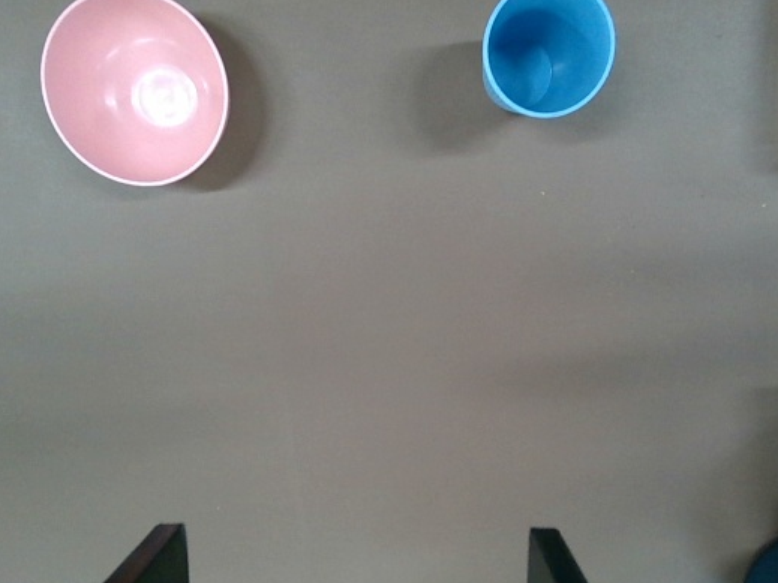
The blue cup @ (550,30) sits 40 cm from the gripper's fingertips.
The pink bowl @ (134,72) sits 44 cm from the gripper's fingertips.
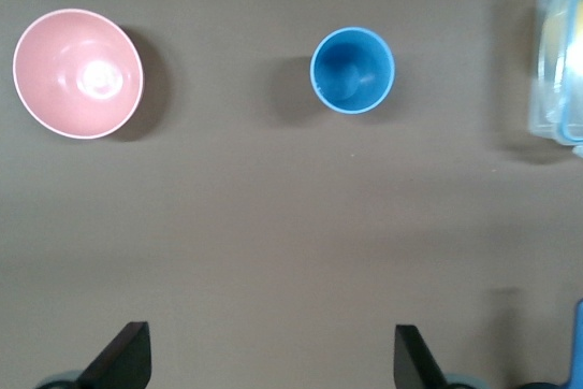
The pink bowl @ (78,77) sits 44 cm from the gripper's fingertips.
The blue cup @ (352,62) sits 41 cm from the gripper's fingertips.
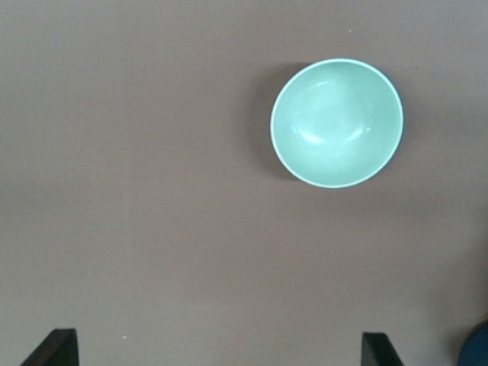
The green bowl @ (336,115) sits 41 cm from the gripper's fingertips.
